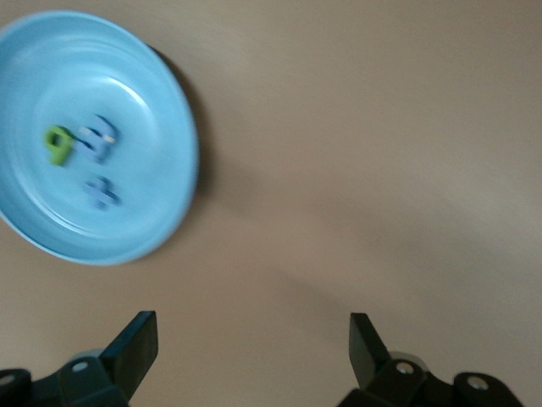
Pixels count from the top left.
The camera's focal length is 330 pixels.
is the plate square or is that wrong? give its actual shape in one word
round
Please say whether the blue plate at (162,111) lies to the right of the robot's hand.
No
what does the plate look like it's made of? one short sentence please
it looks like it's made of plastic.
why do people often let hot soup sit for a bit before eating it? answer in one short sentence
so it cools down and doesn't burn their mouth.
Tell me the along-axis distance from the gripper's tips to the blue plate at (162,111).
About 110 mm.
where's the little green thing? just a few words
on the blue plate
